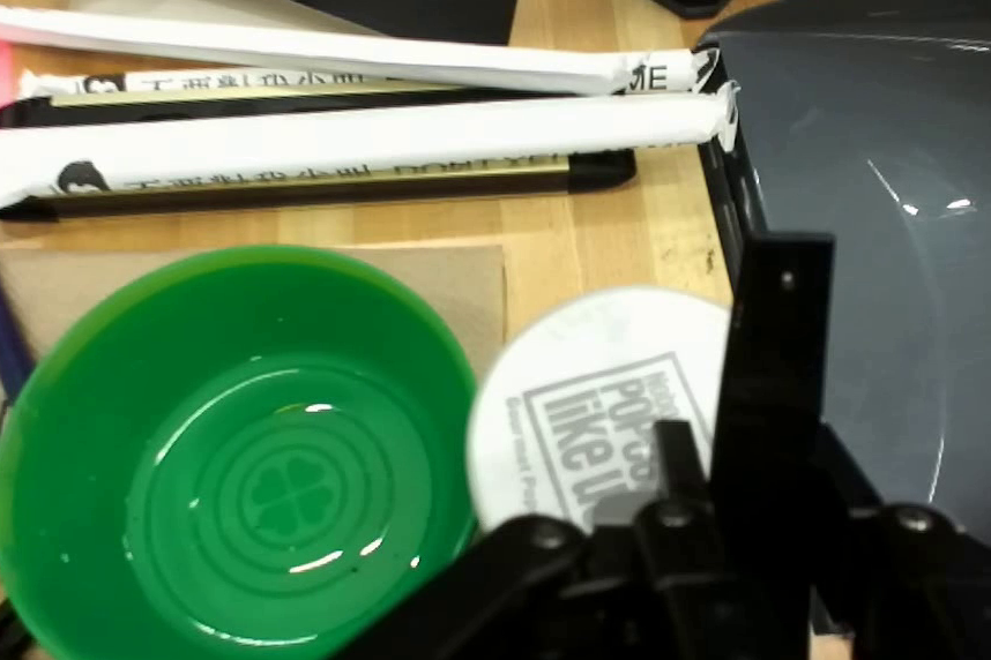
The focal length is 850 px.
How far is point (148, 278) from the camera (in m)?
0.23
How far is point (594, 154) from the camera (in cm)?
30.2
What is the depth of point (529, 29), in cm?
34.5
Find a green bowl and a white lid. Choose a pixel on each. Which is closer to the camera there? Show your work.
Green bowl: pixel (232, 504), depth ≈ 25.1 cm
White lid: pixel (612, 366), depth ≈ 19.1 cm
Depths: 19.1 < 25.1
Closer: white lid
